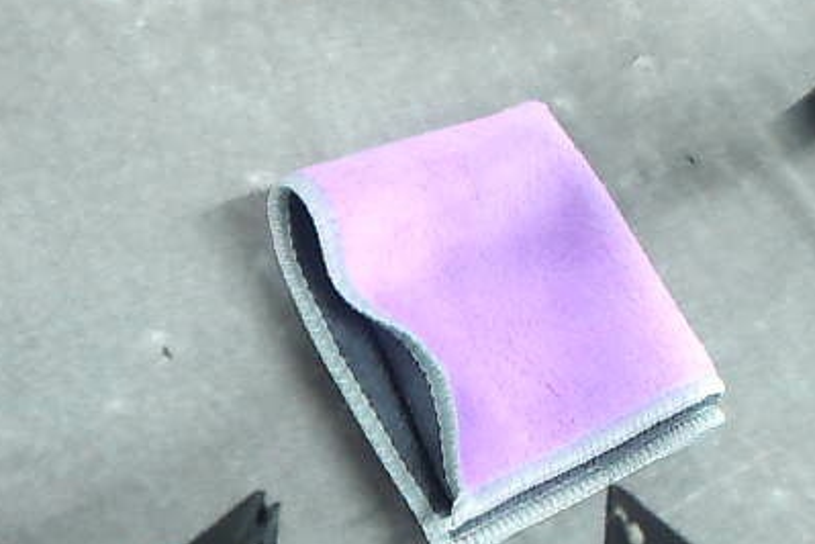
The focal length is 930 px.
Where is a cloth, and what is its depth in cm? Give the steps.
Position in the image: (507, 348)
Edge pixels: (402, 142), (588, 495)
Size in the image = √((588 − 402)² + (495 − 142)²) = 399 px
Real size ≈ 13.3 cm
Depth = focal length × real size / size in the image = 930 × 13.3 / 399 = 31.0 cm
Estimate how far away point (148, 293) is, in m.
0.288
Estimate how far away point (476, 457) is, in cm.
28.0
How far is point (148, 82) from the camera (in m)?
0.322
